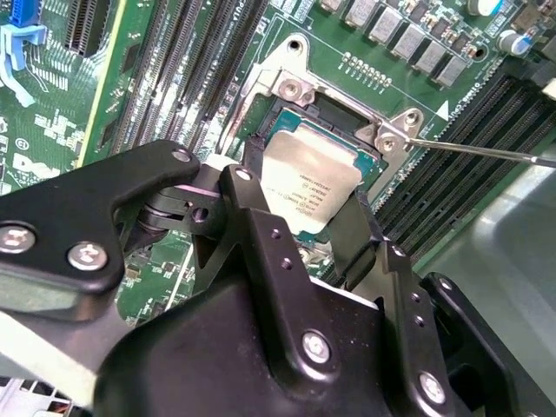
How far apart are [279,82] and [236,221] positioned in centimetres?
6.2

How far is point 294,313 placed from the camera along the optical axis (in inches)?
2.68

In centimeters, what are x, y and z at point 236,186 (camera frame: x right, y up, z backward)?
(-1.2, 0.6, -10.5)

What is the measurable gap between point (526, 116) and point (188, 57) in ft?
0.45

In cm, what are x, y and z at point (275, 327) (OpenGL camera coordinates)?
(0.0, -2.3, -6.5)

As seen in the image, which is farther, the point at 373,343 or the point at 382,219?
the point at 382,219

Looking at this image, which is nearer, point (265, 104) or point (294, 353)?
point (294, 353)

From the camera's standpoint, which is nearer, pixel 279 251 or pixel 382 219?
pixel 279 251

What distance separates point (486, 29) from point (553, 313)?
109mm

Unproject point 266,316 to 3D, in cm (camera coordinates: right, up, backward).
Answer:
(-0.2, -2.2, -6.9)

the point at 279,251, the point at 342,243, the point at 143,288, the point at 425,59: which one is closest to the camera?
the point at 279,251

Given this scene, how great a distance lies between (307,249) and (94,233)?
0.12 meters

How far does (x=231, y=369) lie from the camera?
0.06 m

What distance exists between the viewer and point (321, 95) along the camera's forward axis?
0.14 m

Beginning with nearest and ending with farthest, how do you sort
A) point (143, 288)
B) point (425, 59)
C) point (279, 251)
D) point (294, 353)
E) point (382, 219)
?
point (294, 353) < point (279, 251) < point (425, 59) < point (382, 219) < point (143, 288)

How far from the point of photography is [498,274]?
154 millimetres

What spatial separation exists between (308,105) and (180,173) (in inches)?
2.42

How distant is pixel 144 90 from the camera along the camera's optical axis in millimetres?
130

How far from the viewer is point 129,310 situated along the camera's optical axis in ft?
0.67

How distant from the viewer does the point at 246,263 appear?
8.6cm

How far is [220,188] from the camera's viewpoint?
11.3 cm

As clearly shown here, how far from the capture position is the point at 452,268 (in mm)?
175

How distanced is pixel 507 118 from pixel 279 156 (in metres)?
0.10
